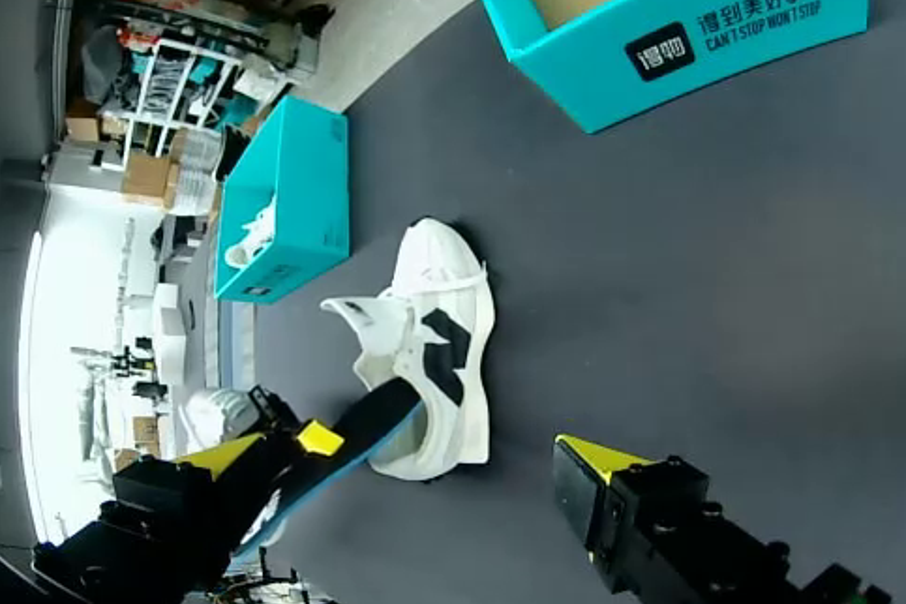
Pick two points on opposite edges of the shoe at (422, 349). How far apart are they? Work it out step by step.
True size ≈ 14.7 cm
Opposite edges: (355, 371), (489, 329)
Apparent size = sqrt((489 - 355)^2 + (371 - 329)^2) = 140 px
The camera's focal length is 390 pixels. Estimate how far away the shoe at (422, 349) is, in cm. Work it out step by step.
Distance = focal length * true size / apparent size = 390 * 14.7 / 140 = 41.0 cm
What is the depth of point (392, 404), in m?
0.38
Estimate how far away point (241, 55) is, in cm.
258.5
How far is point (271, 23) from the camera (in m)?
2.65
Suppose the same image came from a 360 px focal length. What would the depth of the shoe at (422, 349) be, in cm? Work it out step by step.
Distance = focal length * true size / apparent size = 360 * 14.7 / 140 = 37.8 cm
